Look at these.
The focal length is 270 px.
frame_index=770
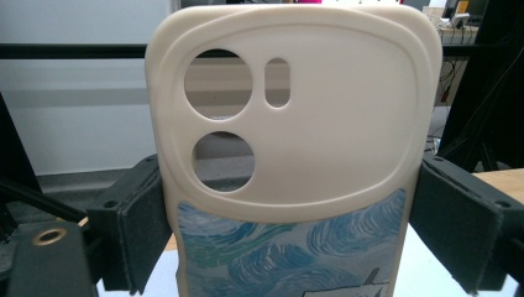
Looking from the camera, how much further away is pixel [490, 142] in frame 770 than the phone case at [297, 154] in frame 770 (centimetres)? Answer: 119.3 cm
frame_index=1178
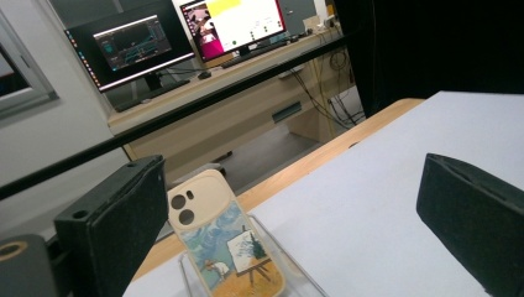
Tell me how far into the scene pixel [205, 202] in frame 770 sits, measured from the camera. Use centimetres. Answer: 7.5 cm
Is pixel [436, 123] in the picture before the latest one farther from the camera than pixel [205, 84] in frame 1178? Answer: Yes
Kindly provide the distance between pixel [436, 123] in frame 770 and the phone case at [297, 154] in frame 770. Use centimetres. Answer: 190.4 cm
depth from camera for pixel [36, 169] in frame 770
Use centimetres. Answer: 124.9 cm
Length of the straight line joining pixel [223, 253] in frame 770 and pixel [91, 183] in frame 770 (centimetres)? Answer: 152.7 cm
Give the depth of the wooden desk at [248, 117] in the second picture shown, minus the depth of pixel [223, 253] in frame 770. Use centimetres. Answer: 150.1 cm
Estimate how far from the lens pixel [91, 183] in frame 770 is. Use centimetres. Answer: 133.7 cm
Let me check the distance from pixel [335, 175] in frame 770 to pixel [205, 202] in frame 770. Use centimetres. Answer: 3.7 cm
